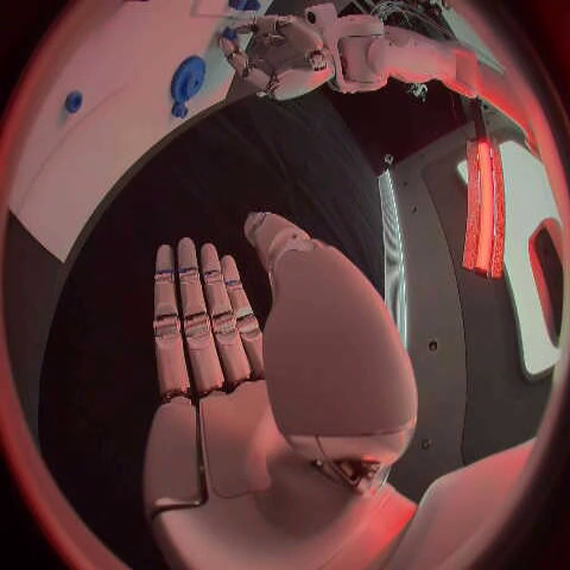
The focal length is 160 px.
> how about the spot at (401, 296), is it farther than 3 ft from the camera
Yes
> Give me the depth of the spot at (400, 312). I need it in feet.
Around 4.8 ft
> Estimate depth: the spot at (397, 170). I need it in feet.
Around 6.3 ft
> What's the distance to the spot at (373, 150) from the camera position in feet?
Around 6.4 ft
> Could you estimate how far the spot at (409, 266) is from the camera in feet?
Around 5.0 ft
> Camera distance of the spot at (379, 137) in feet?
Around 5.8 ft
